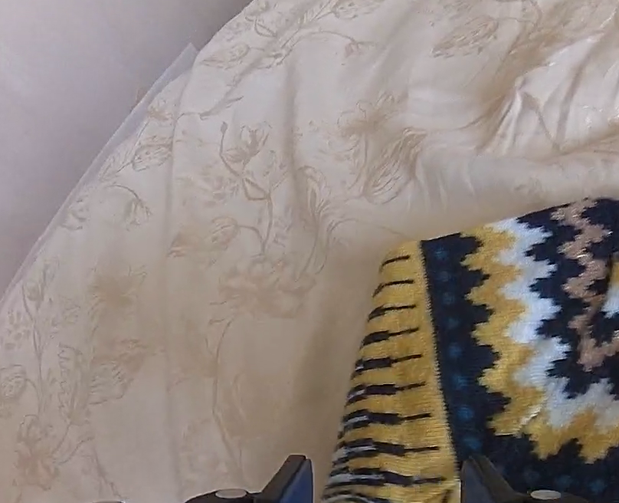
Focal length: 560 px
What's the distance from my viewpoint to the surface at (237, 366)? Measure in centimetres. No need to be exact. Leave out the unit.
33
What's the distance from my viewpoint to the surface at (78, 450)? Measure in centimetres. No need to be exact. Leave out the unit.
35
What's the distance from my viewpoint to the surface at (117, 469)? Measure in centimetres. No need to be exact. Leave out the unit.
32
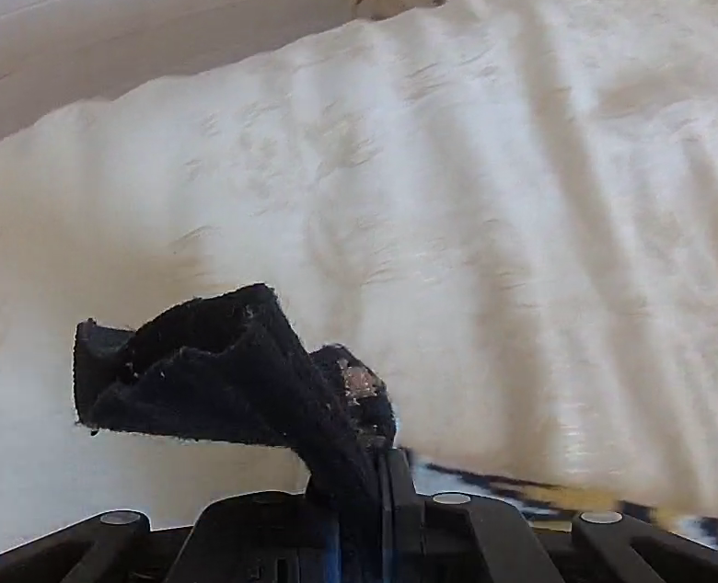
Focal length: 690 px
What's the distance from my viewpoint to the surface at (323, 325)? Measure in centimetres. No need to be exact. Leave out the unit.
25
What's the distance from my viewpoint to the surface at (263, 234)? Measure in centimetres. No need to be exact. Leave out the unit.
26
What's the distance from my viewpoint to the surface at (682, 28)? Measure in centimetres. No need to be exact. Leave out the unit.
67
